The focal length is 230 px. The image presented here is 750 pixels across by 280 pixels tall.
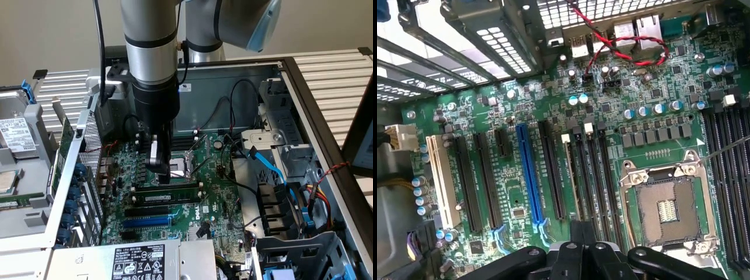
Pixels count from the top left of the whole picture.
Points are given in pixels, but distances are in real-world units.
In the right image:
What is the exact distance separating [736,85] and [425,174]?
11.65 inches

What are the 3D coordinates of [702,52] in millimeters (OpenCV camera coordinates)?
(122, -79, 200)

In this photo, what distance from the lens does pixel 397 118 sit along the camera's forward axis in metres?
0.220

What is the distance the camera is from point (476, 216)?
21.4 cm

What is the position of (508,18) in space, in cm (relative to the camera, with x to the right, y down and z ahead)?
(-2.7, -6.1, 11.3)

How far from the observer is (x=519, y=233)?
0.217m

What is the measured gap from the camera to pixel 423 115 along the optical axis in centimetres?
22.0

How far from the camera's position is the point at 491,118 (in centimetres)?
21.6

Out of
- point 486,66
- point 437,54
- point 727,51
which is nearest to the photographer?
point 437,54

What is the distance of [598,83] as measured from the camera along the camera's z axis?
207mm

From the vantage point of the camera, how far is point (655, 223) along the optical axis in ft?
0.676

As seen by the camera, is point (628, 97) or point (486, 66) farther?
point (628, 97)

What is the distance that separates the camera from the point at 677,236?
205 millimetres

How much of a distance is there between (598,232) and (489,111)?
0.497 ft

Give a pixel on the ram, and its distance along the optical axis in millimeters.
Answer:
(571, 181), 209 millimeters

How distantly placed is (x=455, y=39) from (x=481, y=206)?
15.0 centimetres

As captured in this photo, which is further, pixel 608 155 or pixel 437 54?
pixel 608 155

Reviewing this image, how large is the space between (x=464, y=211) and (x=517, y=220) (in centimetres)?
5.2
